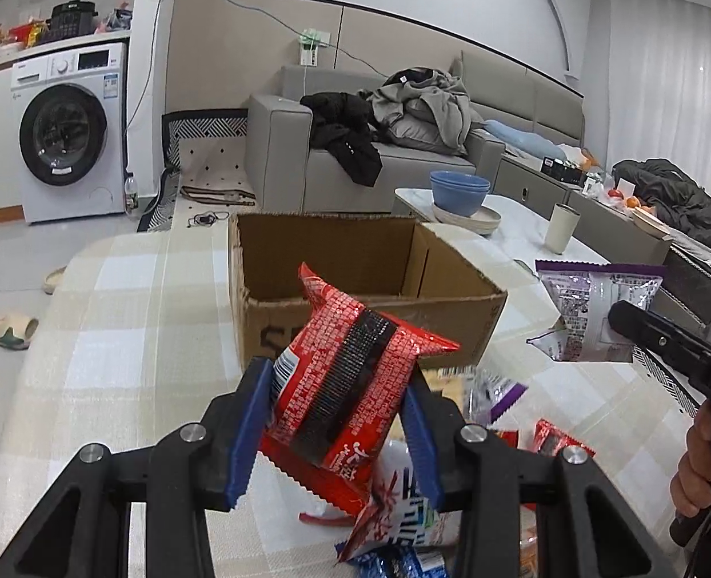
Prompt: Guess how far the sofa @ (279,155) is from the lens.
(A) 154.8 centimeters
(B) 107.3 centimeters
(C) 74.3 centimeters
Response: A

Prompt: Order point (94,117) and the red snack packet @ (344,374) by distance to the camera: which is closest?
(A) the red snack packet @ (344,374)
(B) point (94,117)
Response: A

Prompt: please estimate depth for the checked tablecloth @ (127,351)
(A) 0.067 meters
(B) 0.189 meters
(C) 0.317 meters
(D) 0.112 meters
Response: C

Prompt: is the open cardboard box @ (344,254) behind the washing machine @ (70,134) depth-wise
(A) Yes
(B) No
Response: B

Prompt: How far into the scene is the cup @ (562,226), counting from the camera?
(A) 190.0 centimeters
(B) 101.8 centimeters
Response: B

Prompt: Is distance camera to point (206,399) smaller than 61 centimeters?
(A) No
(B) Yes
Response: B

